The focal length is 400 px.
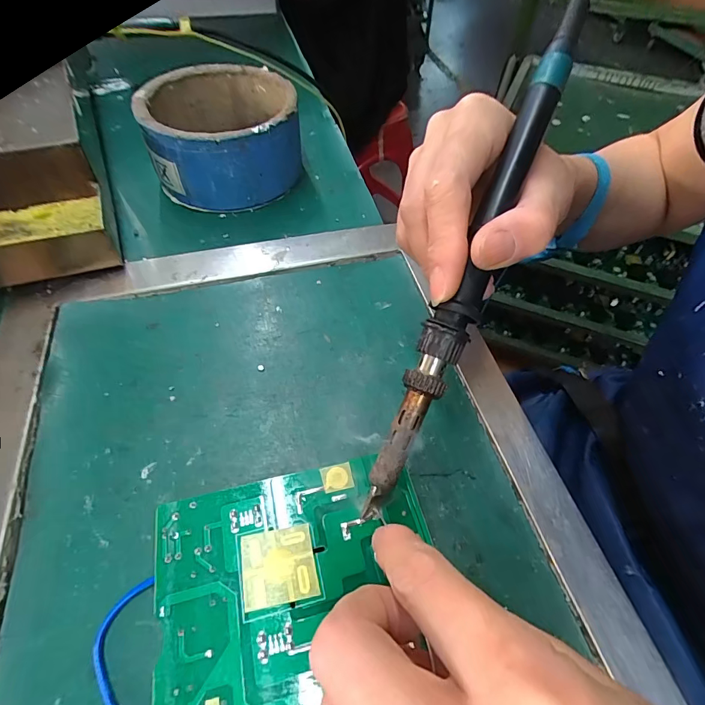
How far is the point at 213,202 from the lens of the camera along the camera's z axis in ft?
1.04

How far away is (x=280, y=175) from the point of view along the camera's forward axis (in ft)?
1.05

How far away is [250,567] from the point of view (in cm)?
16.5

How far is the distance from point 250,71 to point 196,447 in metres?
0.32

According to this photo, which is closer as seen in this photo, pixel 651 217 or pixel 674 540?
pixel 674 540

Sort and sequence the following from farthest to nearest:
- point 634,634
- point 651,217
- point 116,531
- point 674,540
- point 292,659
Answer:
point 651,217
point 674,540
point 116,531
point 634,634
point 292,659

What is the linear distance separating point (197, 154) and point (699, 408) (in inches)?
12.91

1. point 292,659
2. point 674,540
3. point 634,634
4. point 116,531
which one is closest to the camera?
point 292,659

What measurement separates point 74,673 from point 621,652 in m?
0.22

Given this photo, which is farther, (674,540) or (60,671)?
(674,540)

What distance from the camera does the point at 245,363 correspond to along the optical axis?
25.1 cm

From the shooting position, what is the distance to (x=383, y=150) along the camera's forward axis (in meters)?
1.10

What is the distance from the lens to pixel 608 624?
171 mm

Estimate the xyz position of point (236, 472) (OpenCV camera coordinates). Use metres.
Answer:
(-0.061, 0.063, 0.212)

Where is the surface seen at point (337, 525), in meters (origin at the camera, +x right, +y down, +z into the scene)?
(-0.007, 0.076, 0.177)

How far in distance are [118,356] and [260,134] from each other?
0.18 meters

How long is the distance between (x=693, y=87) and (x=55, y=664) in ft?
4.43

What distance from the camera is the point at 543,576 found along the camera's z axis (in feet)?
0.60

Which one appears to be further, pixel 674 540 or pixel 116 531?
pixel 674 540

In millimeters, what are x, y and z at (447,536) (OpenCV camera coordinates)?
(46, 89, 196)

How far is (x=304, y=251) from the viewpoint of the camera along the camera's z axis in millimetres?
299

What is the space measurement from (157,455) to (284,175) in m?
0.23

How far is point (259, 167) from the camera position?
1.002ft
